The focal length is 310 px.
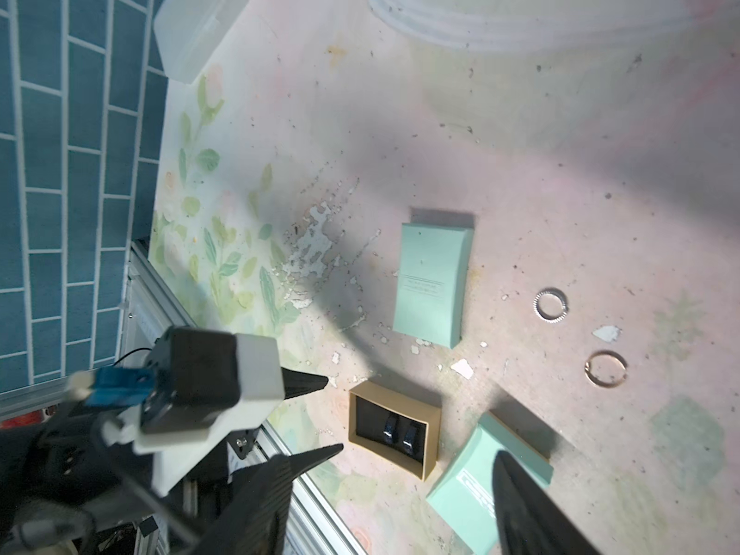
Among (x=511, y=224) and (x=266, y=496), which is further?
(x=511, y=224)

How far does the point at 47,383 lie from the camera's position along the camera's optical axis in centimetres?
59.6

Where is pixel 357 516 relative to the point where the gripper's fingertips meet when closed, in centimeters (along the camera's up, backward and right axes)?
(-17.3, -21.8, -1.6)

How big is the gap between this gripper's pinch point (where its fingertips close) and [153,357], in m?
0.095

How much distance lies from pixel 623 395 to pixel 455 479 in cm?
11.7

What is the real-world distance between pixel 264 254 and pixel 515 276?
266 millimetres

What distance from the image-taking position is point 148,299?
55.2 cm

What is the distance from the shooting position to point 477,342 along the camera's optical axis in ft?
0.738

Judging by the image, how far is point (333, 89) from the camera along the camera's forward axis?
0.280m

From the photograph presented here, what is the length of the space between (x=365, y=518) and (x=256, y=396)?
0.259 meters

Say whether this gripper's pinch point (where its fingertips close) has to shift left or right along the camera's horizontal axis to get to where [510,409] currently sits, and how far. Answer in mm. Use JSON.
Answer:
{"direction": "right", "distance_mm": 95}

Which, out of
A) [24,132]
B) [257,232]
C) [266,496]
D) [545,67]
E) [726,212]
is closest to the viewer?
[266,496]

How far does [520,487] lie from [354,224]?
232mm

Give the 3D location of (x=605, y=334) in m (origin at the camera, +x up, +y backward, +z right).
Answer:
(-0.032, -0.179, 0.140)

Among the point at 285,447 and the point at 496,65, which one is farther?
the point at 285,447

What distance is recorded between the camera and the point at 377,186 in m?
0.263

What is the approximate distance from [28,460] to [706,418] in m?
0.324

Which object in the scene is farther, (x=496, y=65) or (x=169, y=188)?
(x=169, y=188)

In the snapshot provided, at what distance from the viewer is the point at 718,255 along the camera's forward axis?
149 millimetres

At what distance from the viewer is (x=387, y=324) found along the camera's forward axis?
0.270 m

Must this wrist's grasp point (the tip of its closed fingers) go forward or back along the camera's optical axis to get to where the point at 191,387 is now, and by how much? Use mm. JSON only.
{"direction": "forward", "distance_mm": 18}

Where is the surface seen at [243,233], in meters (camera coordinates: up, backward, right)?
(0.047, -0.378, -0.149)

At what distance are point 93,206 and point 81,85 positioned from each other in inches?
6.17

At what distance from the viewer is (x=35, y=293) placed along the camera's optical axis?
0.505 metres

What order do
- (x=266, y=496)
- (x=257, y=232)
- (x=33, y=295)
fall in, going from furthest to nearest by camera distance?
(x=33, y=295) → (x=257, y=232) → (x=266, y=496)

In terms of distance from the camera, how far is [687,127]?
0.153 m

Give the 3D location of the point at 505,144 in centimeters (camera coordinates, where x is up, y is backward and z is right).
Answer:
(8.0, -20.3, 8.9)
